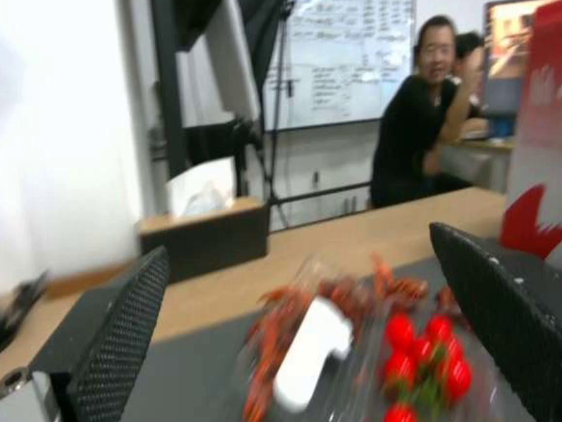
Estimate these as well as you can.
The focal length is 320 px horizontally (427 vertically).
**I need the actual distance from the white scrap seen at column 313, row 351 to the spot at pixel column 480, row 172, not the on-screen one.**
approx. 1.60 metres

**How far is the spot at pixel column 442, row 325 from the spot at pixel column 194, row 129?**
approx. 2.52 metres

**Could you check if the white scrap seen at column 313, row 351 is closer to the camera than 0.1 metres? (Y/N)**
N

